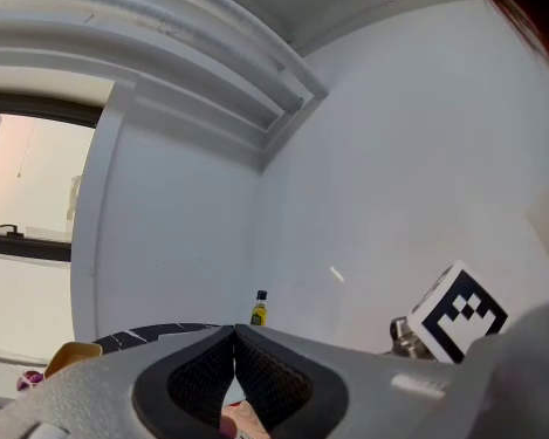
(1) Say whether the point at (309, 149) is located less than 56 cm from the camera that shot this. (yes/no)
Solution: No
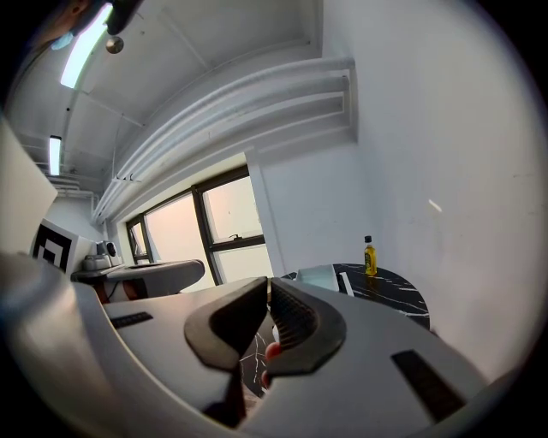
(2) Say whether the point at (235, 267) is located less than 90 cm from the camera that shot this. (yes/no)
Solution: No
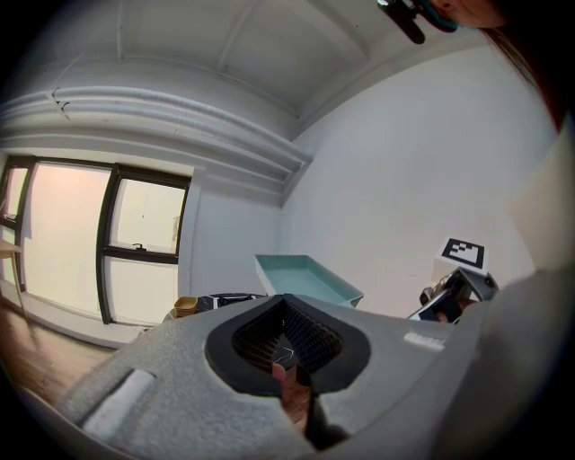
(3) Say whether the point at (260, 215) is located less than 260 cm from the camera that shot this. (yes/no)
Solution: Yes
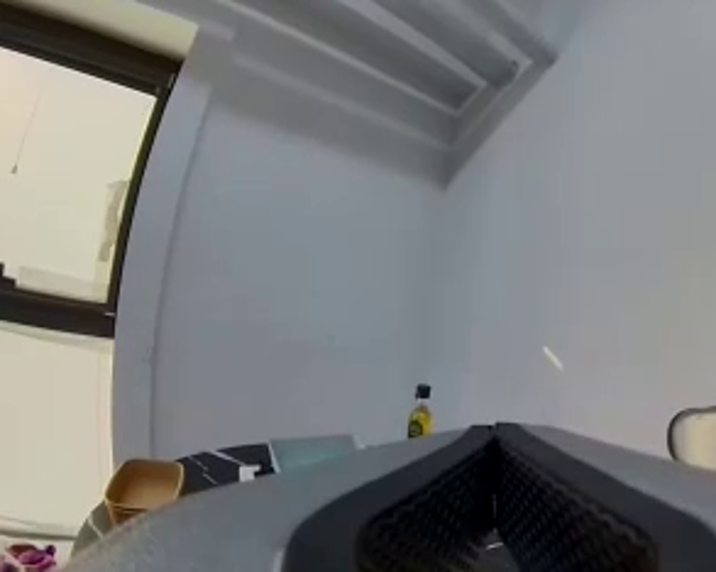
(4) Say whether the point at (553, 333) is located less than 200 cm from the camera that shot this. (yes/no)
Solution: Yes
